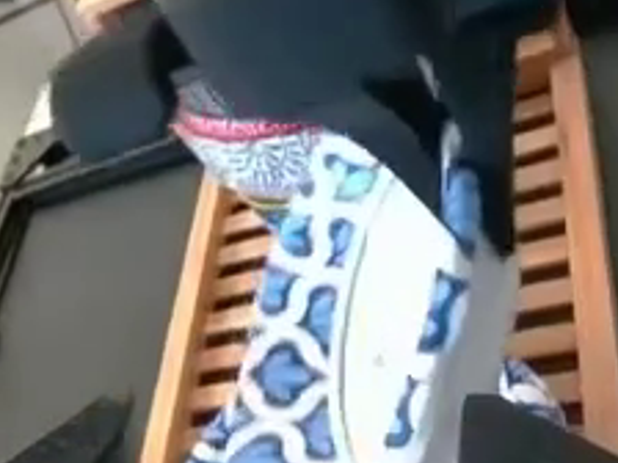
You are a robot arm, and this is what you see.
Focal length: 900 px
From the viewpoint of this photo, the point at (40, 50) is 304.3 cm away.
A string stretched from the point at (553, 318) to the point at (536, 373) would measure 3.1 cm.
The nearer to the camera, of the point at (536, 373) and the point at (528, 169), is the point at (536, 373).
In the real scene, the point at (445, 321) and the point at (197, 285) are separated by 33.9 cm, point to point.
The point at (528, 169) and the point at (188, 299) sit about 21.3 cm from each other.
